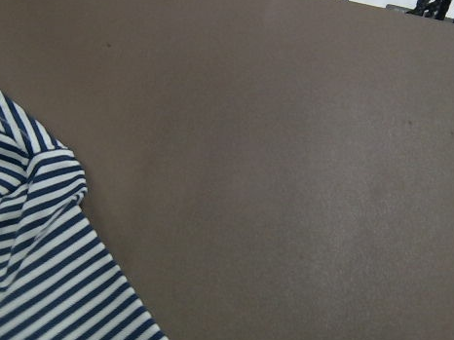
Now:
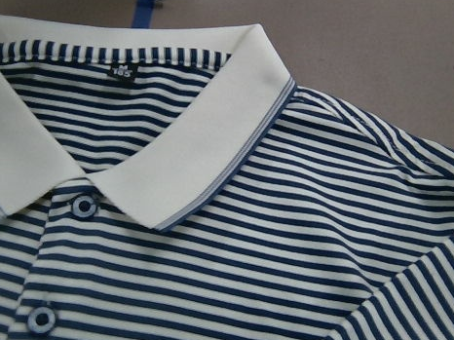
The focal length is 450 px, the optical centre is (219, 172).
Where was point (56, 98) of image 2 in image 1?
out of view
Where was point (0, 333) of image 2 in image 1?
out of view
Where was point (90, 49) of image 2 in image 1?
out of view
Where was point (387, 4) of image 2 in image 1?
out of view
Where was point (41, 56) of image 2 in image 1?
out of view
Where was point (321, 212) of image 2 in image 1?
out of view
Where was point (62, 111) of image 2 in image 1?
out of view
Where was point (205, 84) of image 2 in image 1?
out of view
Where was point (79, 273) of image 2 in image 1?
out of view
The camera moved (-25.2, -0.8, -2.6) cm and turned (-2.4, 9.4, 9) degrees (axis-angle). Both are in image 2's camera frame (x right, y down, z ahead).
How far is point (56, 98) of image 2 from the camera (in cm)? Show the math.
Same point in image 1: out of view, so can't triangulate
Estimated depth: about 22.8 cm
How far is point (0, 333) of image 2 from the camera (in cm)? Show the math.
Same point in image 1: out of view, so can't triangulate
Estimated depth: about 17.7 cm
